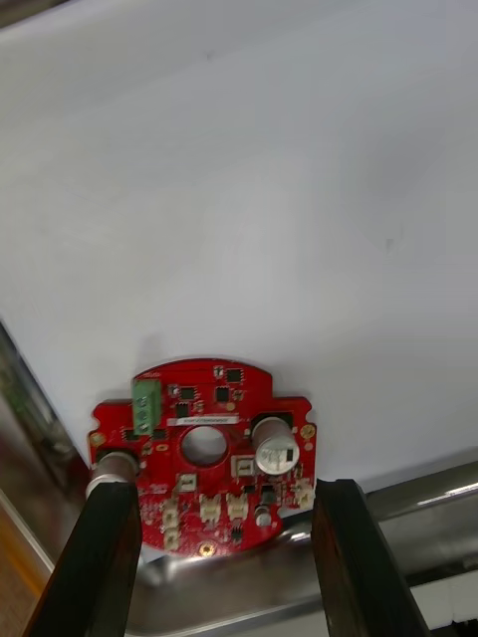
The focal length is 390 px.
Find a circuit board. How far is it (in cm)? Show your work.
Position in the image: (198, 413)
Edge pixels: (90, 457), (315, 457)
Span in the image = 315 − 90 = 225 px
True span ≈ 9.1 cm
Depth = focal length × true span / span in the image = 390 × 9.1 / 225 = 15.8 cm
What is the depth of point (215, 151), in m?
0.12
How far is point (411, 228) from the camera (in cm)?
13.7
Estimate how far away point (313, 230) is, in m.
0.14
